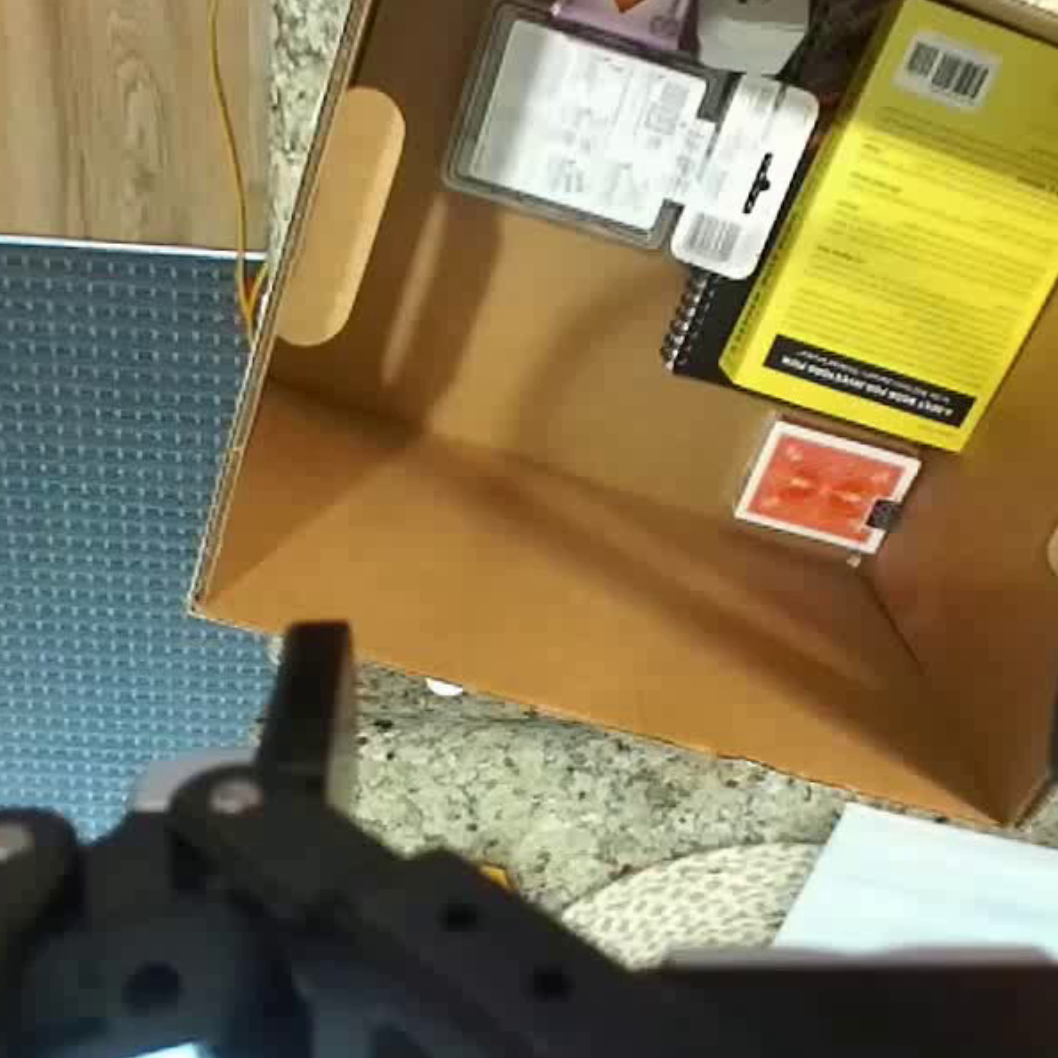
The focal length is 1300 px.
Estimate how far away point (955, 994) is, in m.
0.093
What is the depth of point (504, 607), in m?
0.617
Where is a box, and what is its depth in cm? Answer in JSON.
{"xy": [571, 612], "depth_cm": 63.3}
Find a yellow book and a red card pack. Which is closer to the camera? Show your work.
Yellow book: pixel (941, 210), depth ≈ 66.7 cm
Red card pack: pixel (827, 488), depth ≈ 77.0 cm
Depths: 66.7 < 77.0
Answer: yellow book
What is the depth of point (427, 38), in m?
0.658
